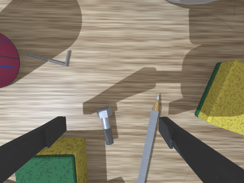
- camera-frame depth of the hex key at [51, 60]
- Seen from the camera, the hex key at [51, 60] lies at a depth of 14 cm.
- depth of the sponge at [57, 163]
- Seen from the camera, the sponge at [57, 163] lies at a depth of 11 cm.
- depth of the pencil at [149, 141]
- Seen from the camera, the pencil at [149, 141] lies at a depth of 14 cm.
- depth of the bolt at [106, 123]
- Seen from the camera, the bolt at [106, 123] lies at a depth of 14 cm.
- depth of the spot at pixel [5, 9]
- Seen from the camera, the spot at pixel [5, 9] lies at a depth of 13 cm.
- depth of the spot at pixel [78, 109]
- Seen from the camera, the spot at pixel [78, 109] lies at a depth of 15 cm.
